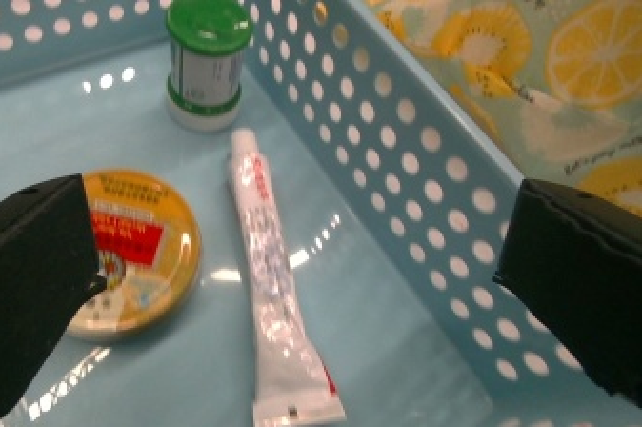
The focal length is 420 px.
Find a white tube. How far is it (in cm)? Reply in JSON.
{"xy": [277, 294], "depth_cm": 17.2}
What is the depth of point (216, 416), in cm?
16.6
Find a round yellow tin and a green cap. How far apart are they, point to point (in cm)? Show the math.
Round yellow tin: at (143, 250), depth ≈ 16.8 cm
Green cap: at (208, 20), depth ≈ 18.5 cm
Gap across the image ≈ 10.5 cm
Depth gap = 18.5 - 16.8 = 1.7 cm
Distance = sqrt(gap across the image^2 + depth gap^2) = sqrt(10.5^2 + 1.7^2) = 10.6 cm
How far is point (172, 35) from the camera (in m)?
0.181
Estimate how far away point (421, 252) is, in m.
0.185
